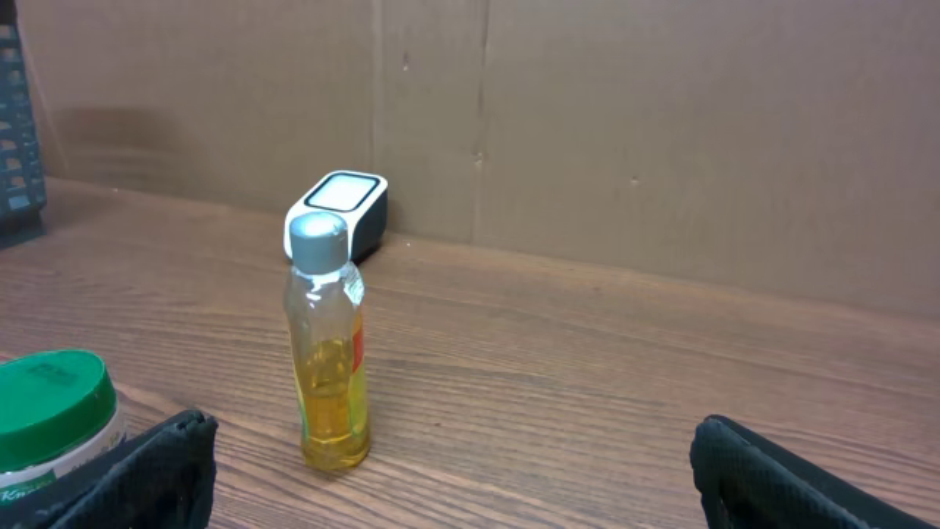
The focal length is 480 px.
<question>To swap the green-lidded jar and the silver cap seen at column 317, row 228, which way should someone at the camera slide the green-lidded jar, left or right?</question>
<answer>Right</answer>
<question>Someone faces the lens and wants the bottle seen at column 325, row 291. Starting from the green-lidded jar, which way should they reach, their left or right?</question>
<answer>Left</answer>
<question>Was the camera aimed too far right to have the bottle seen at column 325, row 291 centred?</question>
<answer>Yes</answer>
